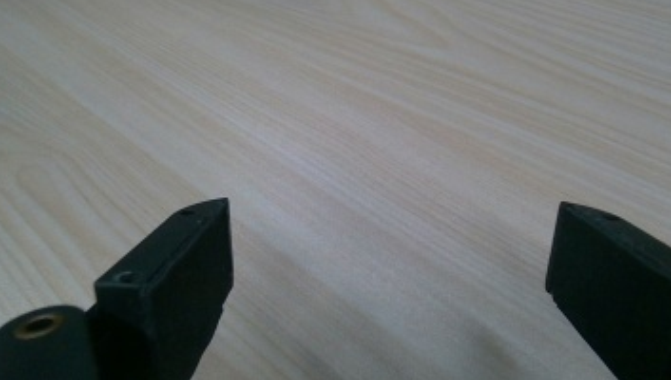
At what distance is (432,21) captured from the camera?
0.212 metres

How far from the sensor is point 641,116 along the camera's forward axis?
0.541 ft

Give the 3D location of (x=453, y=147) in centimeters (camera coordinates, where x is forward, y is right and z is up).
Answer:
(16.0, 4.6, 1.7)

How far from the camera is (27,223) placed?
0.486ft

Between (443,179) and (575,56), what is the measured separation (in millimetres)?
103

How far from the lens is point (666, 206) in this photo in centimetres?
13.9

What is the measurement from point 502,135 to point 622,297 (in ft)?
0.344

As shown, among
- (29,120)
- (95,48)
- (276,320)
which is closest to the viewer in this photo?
(276,320)

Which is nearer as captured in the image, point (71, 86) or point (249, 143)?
point (249, 143)

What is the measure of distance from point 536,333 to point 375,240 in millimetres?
55

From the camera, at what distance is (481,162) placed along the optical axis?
0.155 metres

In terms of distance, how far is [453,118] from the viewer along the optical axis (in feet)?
0.556

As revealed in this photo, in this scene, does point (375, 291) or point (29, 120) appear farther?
point (29, 120)

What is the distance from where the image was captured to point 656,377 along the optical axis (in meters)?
0.061

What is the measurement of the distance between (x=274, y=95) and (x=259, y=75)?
0.68 inches

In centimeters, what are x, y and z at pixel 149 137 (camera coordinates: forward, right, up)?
(17.0, -7.6, 2.1)

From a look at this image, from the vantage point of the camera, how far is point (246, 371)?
0.377 feet

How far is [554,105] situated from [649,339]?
0.132 meters

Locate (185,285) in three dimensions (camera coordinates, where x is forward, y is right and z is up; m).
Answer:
(0.073, -0.026, -0.017)

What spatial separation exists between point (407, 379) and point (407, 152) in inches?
3.22

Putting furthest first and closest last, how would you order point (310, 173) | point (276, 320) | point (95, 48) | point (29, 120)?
point (95, 48)
point (29, 120)
point (310, 173)
point (276, 320)

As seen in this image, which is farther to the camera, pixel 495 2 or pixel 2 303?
pixel 495 2

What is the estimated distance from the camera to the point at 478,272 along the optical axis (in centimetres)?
12.8
